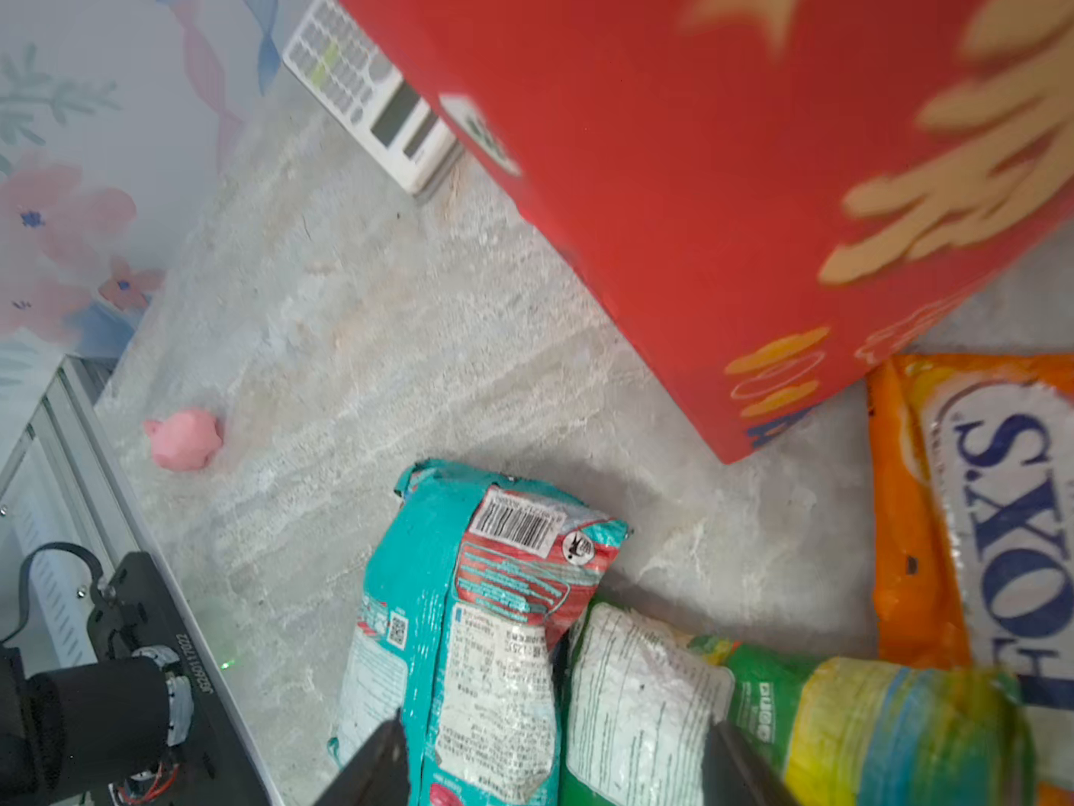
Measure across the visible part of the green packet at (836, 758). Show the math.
Actual size ≈ 13.3 cm
Opposite edges: (564, 758), (1032, 758)
Apparent size = 1032 - 564 = 468 px
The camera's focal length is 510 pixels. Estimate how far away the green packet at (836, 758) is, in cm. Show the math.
Distance from the camera = focal length × actual size / apparent size = 510 × 13.3 / 468 = 14.5 cm
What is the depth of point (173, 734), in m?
0.296
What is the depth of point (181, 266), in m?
0.387
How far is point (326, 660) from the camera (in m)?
0.277
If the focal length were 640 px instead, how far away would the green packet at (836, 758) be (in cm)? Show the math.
Distance from the camera = focal length × actual size / apparent size = 640 × 13.3 / 468 = 18.2 cm
